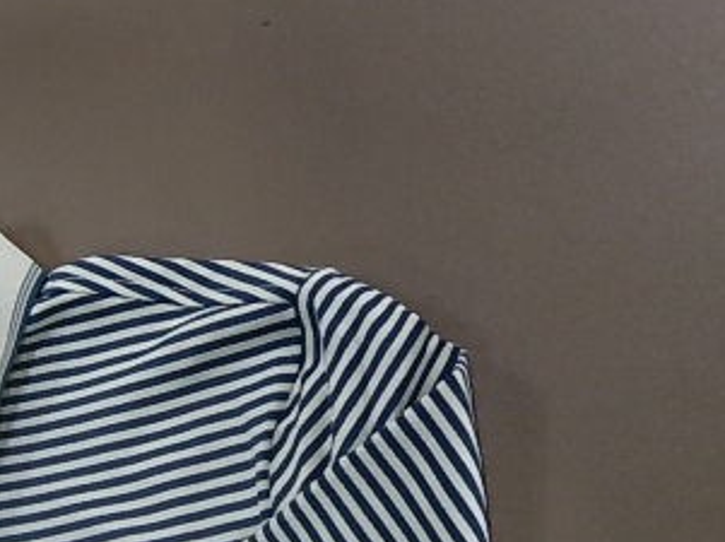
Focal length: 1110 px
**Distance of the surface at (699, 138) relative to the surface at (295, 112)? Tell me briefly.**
Somewhere around 14.2 centimeters.

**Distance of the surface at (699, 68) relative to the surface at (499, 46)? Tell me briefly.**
About 6.7 centimeters.

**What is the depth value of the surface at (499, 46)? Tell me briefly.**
Around 37.3 centimeters.

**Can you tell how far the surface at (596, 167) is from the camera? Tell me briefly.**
About 34.7 centimeters from the camera.

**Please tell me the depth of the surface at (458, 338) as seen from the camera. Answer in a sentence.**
I'd estimate 35.1 centimeters.

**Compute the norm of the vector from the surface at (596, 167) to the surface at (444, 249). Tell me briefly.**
About 5.5 centimeters apart.

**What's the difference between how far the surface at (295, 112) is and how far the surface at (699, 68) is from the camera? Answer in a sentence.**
The surface at (295, 112) is 5.8 centimeters farther back.

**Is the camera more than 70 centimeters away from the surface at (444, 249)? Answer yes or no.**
no

